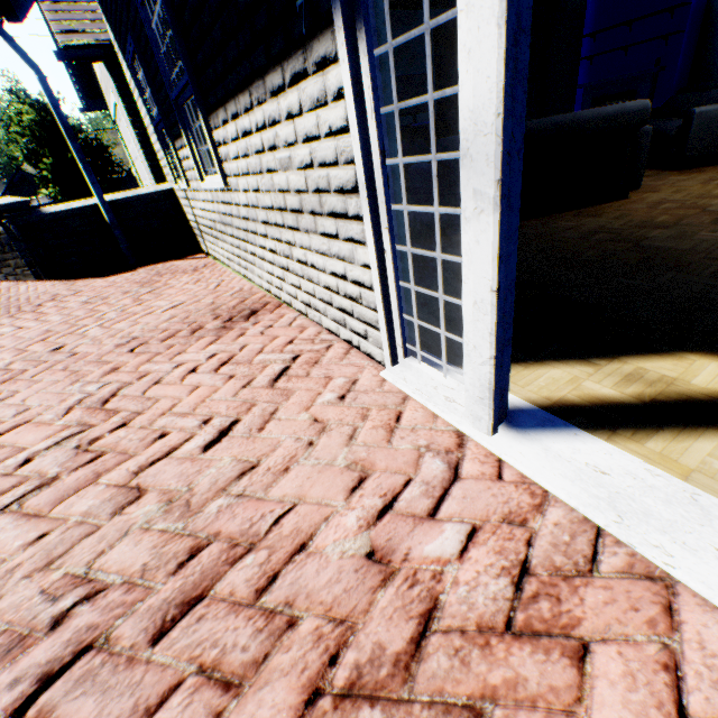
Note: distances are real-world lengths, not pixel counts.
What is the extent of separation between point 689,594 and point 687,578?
135 millimetres

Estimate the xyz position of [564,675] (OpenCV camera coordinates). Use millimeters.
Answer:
(523, 805, 912)

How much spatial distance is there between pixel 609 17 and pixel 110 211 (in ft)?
35.1

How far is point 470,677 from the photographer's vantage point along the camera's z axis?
94cm

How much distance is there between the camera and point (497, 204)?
3.36 feet

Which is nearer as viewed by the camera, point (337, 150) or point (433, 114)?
point (337, 150)

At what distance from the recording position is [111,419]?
2176 millimetres

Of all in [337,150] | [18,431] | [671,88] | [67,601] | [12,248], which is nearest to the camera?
[67,601]

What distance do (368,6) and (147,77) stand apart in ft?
14.4

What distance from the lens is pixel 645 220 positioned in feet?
11.7

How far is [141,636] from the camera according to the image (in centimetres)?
112

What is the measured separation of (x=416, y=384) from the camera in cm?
181

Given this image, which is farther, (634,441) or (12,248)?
(12,248)

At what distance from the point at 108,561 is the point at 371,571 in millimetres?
1010

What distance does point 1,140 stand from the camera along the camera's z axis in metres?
71.9

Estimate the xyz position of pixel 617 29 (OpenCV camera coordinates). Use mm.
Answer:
(5501, -7004, 7637)

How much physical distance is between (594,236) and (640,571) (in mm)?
3259

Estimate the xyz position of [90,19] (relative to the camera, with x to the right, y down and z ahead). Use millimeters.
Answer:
(-5216, -6588, 6969)

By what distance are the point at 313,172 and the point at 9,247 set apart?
6.18 meters

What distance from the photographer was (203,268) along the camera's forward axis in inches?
203

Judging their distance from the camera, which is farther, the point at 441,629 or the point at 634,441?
the point at 634,441

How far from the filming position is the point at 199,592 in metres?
1.22

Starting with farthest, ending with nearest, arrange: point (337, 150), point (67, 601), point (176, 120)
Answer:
point (176, 120) → point (337, 150) → point (67, 601)
